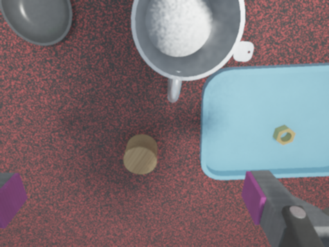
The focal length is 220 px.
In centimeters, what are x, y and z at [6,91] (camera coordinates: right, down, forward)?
(-22.7, -4.7, 31.3)

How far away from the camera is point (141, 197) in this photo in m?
0.403

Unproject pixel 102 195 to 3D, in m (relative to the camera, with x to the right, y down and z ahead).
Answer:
(-0.114, 0.133, 0.401)

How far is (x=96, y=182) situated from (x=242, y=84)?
0.957ft

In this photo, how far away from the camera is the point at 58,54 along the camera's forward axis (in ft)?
0.955

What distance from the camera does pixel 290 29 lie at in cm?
27.9

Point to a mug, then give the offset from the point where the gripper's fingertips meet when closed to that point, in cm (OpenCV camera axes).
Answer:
(186, 36), offset (4.1, -13.7, 18.1)

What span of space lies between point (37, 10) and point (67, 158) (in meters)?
0.219

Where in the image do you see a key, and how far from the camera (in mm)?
(243, 51), 287 mm

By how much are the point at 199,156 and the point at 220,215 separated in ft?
0.490

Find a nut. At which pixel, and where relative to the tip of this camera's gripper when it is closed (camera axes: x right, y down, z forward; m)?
[287,137], offset (0.203, -0.006, 0.241)

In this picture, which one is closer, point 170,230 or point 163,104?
point 163,104

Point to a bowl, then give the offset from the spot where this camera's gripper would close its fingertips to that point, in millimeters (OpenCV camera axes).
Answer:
[38, 19], offset (-142, -155, 172)

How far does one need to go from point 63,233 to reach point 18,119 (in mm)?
257

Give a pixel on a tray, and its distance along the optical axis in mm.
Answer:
(257,117), 329 mm

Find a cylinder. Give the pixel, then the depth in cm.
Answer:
(141, 154), 31.5 cm

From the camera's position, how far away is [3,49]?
288 mm

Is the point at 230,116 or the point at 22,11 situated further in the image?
the point at 230,116

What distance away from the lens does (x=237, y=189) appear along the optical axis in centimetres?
39.5

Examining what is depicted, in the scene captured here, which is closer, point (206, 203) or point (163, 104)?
point (163, 104)

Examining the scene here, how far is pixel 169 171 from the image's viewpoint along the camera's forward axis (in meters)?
0.377

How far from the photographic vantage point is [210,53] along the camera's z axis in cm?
23.0

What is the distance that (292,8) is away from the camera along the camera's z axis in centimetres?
26.8
